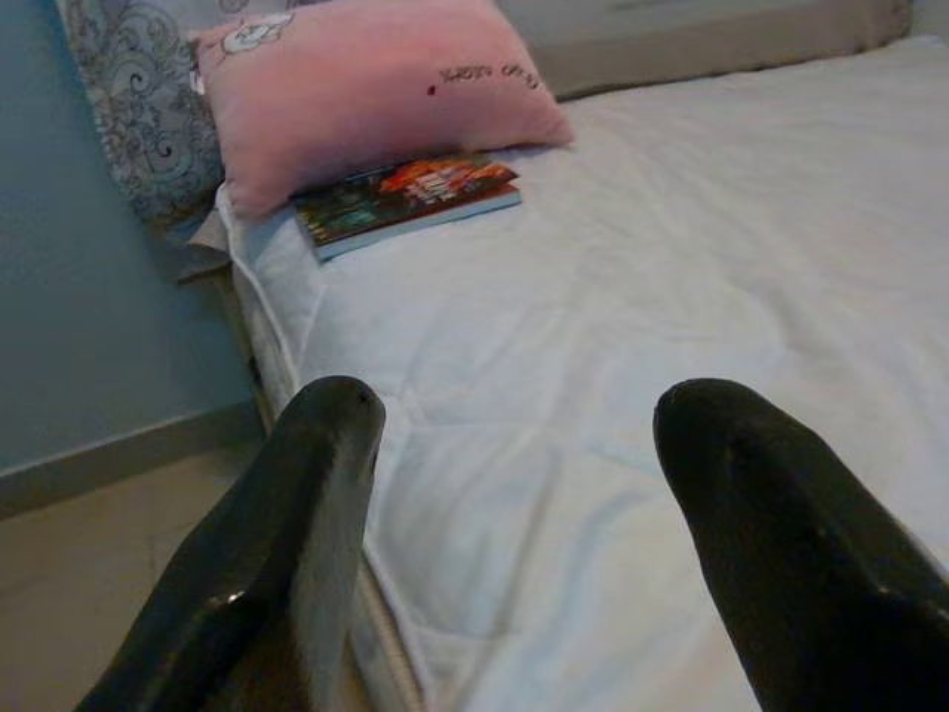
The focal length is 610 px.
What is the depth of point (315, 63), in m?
0.619
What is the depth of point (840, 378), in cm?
33.7
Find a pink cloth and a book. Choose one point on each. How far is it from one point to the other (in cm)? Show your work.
Pink cloth: at (334, 89), depth: about 61.2 cm
Book: at (423, 193), depth: about 58.4 cm
Offset in the image plane: about 14.7 cm
Depth offset = 61.2 - 58.4 = 2.8 cm
Distance = sqrt(offset in the image plane^2 + depth offset^2) = sqrt(14.7^2 + 2.8^2) = 15.0 cm
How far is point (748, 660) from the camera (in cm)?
7.9
